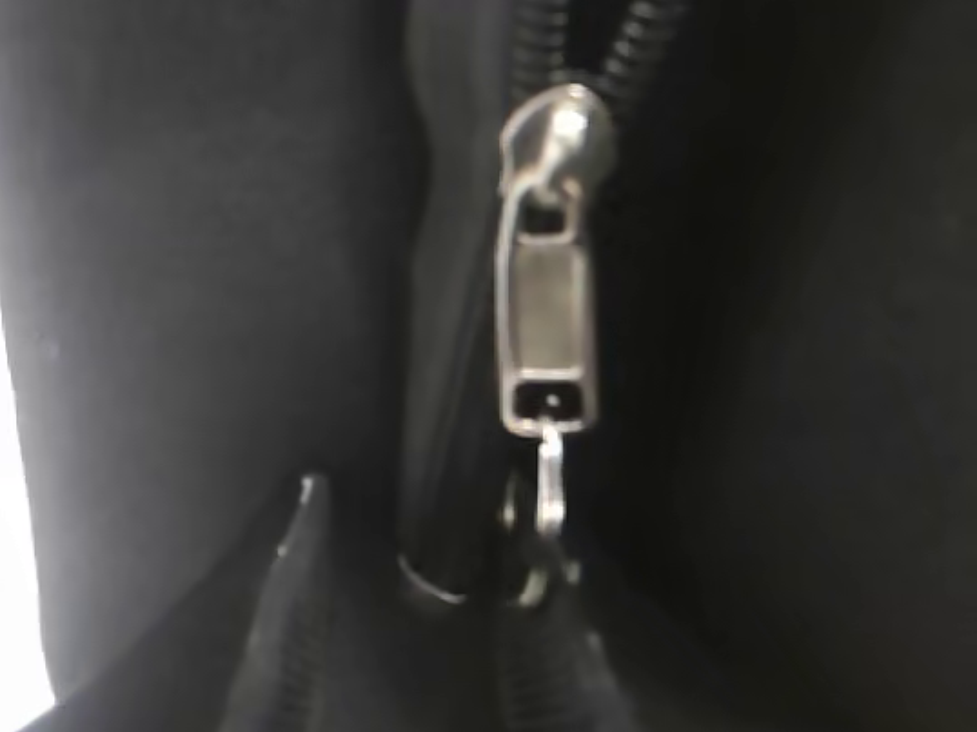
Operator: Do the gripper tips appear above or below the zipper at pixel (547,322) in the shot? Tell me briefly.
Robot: The gripper tips appear below the zipper at pixel (547,322) in the shot.
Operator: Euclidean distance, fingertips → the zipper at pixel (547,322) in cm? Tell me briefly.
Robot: My estimate: 4.4 centimeters.
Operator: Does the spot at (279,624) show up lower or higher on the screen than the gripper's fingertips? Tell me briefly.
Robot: In the photo, the spot at (279,624) appears lower than the gripper's fingertips.
